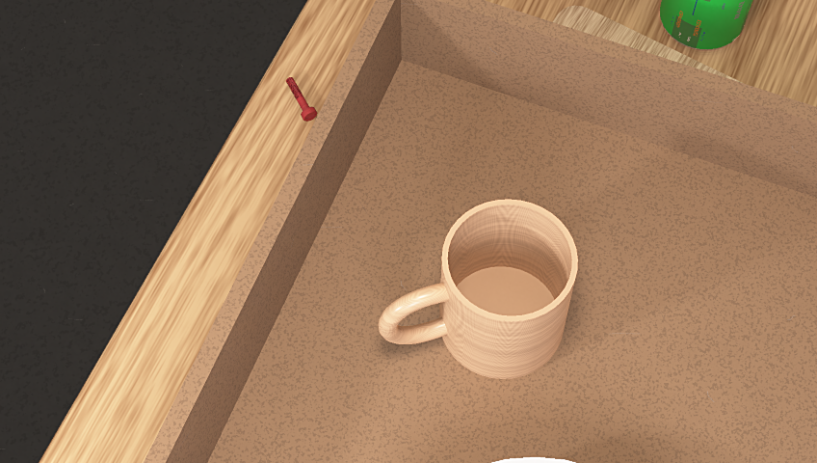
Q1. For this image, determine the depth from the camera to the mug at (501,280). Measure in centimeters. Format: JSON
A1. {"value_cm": 81.2}

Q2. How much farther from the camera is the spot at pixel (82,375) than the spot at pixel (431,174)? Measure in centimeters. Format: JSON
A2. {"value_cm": 69.2}

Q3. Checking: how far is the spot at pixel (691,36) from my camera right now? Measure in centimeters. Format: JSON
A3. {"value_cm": 87.8}

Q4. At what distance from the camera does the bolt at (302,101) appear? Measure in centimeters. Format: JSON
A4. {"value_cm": 86.8}

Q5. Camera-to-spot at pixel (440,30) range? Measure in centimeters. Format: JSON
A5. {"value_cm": 84.2}

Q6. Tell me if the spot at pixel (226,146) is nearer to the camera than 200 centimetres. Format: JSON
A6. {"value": true}

